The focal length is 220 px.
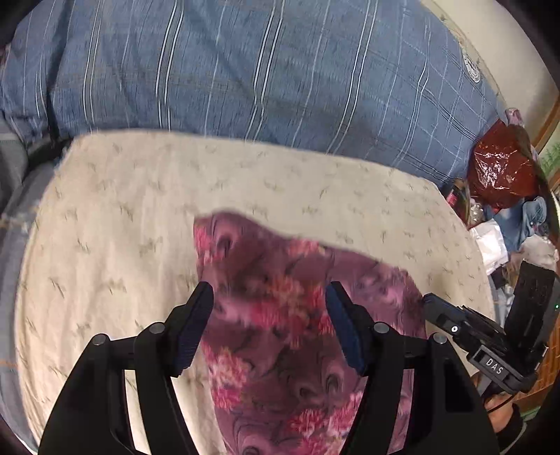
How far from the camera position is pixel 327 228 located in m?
0.241

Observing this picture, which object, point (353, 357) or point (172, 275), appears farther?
point (172, 275)

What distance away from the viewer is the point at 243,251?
0.486 feet

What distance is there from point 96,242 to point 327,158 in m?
0.340

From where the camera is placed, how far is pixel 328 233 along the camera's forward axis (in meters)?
0.237

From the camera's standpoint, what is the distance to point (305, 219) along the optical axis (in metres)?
0.239

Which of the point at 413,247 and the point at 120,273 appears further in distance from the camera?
the point at 413,247

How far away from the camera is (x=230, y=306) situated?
0.423ft

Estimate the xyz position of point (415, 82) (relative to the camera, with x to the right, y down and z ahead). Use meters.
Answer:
(0.259, -0.276, 0.258)

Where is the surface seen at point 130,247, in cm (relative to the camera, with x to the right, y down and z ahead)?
(-12.8, 1.4, 15.9)

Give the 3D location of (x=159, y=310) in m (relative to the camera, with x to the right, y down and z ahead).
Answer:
(-0.090, 0.061, 0.142)

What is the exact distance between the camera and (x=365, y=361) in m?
0.061

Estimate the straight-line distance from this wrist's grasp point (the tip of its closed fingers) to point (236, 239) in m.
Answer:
0.044

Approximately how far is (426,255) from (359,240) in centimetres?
13.6

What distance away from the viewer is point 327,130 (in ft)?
1.015

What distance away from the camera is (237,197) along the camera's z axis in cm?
22.8

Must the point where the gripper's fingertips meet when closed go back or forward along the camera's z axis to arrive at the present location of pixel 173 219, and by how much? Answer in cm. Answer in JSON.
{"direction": "forward", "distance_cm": 5.7}

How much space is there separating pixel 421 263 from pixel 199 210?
29.8cm

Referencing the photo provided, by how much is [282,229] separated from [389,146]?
11.06 inches

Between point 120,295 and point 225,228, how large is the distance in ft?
0.350

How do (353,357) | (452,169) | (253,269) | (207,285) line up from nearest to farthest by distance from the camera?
(353,357) < (207,285) < (253,269) < (452,169)

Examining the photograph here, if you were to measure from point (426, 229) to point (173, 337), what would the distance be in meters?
0.390

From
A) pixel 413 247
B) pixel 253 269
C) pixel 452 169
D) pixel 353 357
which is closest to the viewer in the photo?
pixel 353 357

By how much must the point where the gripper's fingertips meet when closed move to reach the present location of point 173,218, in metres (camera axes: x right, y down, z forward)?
(-0.097, -0.048, 0.058)

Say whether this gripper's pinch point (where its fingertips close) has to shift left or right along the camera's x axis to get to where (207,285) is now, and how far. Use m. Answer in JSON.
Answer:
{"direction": "left", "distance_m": 0.035}

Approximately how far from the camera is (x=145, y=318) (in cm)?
13.4

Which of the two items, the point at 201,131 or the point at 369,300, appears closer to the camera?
the point at 369,300
